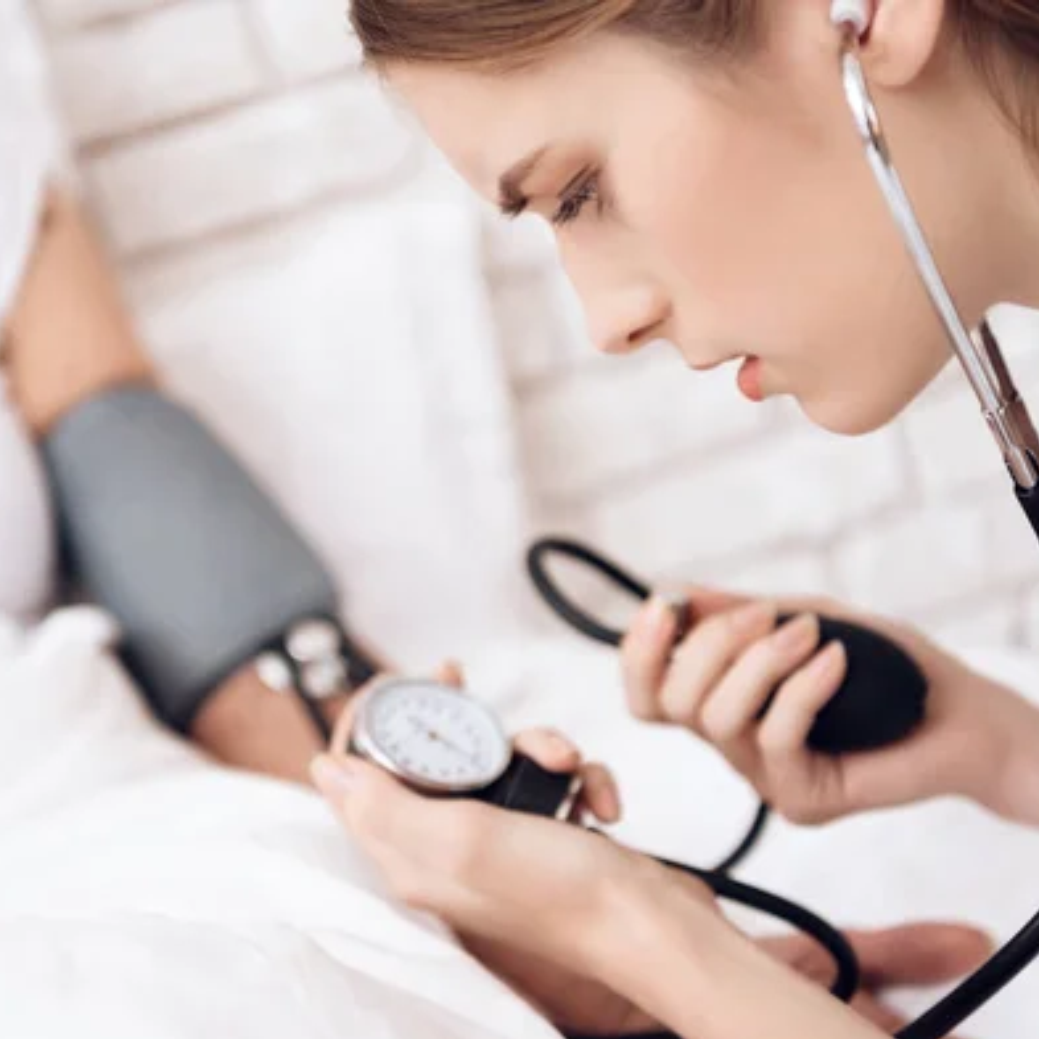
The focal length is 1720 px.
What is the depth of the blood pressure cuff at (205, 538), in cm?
104.6
